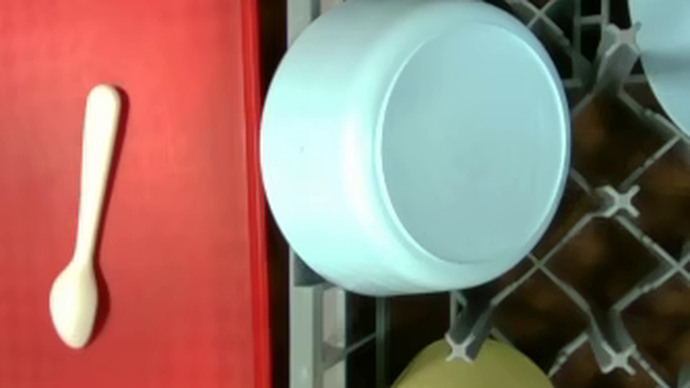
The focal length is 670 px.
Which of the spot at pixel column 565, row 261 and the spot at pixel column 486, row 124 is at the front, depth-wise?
It's the spot at pixel column 486, row 124.
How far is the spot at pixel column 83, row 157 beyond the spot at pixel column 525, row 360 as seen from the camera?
About 0.100 m.
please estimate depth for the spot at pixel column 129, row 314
Approximately 0.384 m.
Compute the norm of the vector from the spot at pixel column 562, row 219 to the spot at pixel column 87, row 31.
Estimated: 0.286 m.
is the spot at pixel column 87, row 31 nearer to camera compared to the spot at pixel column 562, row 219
no
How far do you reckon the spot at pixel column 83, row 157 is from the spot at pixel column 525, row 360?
I get 0.268 m.
